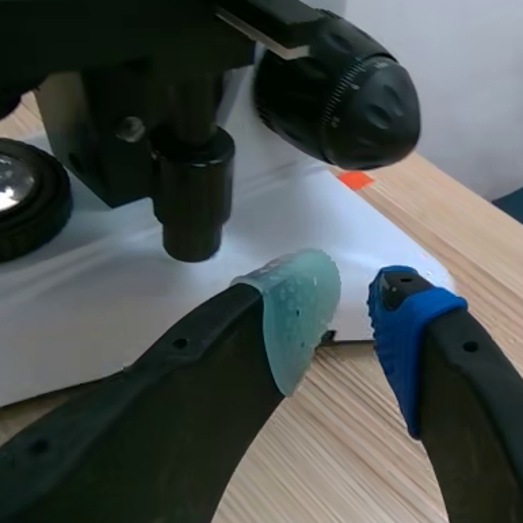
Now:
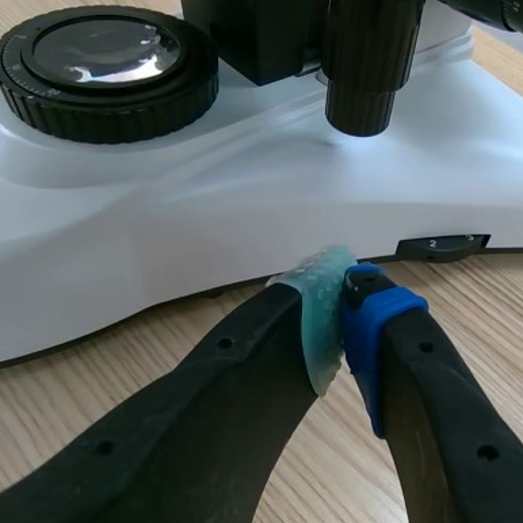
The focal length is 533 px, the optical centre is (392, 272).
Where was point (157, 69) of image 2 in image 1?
[11, 201]
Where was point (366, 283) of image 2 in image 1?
on the gripper
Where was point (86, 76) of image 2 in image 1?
out of view
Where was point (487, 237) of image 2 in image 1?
[332, 333]
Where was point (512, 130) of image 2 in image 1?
[356, 238]
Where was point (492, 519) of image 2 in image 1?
on the gripper
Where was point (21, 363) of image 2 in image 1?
out of view
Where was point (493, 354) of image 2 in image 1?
[333, 440]
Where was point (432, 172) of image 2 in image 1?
hidden
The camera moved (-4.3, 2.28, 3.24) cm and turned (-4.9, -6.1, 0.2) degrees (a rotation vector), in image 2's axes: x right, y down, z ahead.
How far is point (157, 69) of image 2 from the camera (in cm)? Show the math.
Match in image 1: (11, 201)
Lens distortion: too large to triangulate
Estimated depth ≈ 16.4 cm
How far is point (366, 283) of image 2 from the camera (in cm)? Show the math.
Match in image 1: it moves with the camera, so can't triangulate
Estimated depth ≈ 10.9 cm
